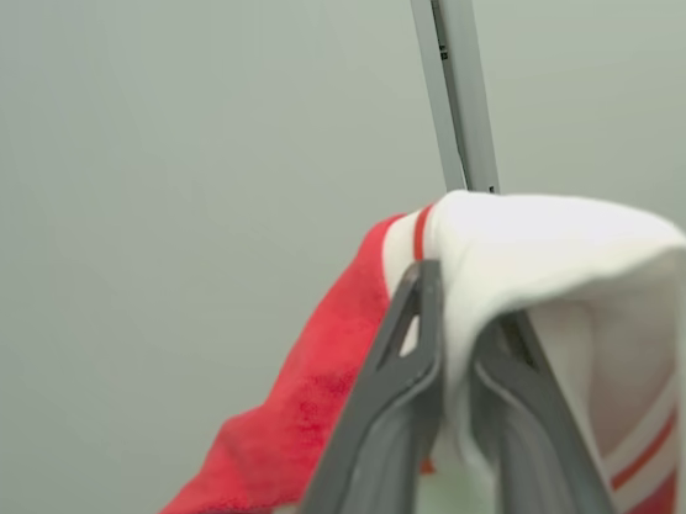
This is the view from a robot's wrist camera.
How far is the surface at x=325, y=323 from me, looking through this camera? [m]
~0.117 metres
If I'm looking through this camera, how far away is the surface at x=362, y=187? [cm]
~68.4 centimetres
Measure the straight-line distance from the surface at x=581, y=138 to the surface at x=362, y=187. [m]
~0.362 metres
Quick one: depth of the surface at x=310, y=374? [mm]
~109 millimetres
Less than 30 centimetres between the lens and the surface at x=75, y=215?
no
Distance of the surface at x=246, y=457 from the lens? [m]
~0.103 metres
